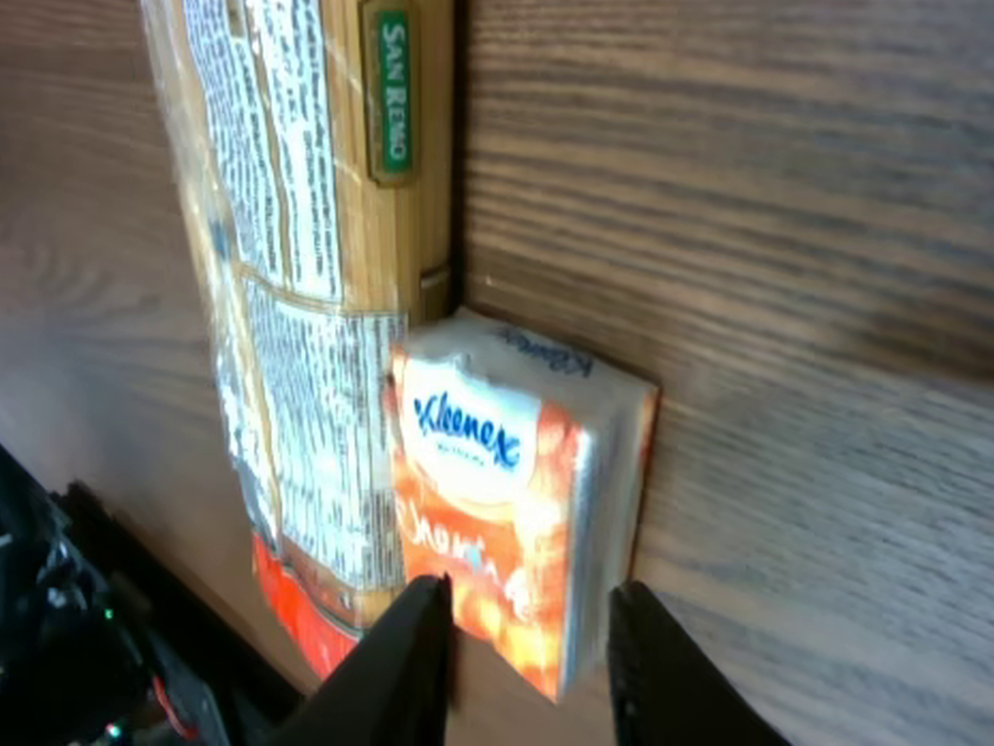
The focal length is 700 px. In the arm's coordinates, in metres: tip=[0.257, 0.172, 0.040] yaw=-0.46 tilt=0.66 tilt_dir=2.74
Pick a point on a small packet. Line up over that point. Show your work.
Small packet: at (524, 422)
Going straight down, the gripper lands at: (703, 445)
Gap right in the image ≈ -0.025 m
Gap up in the image ≈ 0.008 m
Image right, in the arm's axes = (cos(yaw), sin(yaw)) = (cos(-0.46), sin(-0.46)) = (0.896, -0.444)
Image up, in the arm's axes = (-sin(yaw), cos(yaw)) = (0.444, 0.896)
Move = gap right × image right + gap up × image up = -0.025 × (0.896, -0.444) + 0.008 × (0.444, 0.896) = (-0.019, 0.018) m
New position = tip + move = (0.257, 0.172) + (-0.019, 0.018) = (0.238, 0.190) m
Distance to move = √((-0.019)² + 0.018²) = 0.026 m
Lined up before moving (within 0.02 m)? 0.026 ≥ 0.02, so no
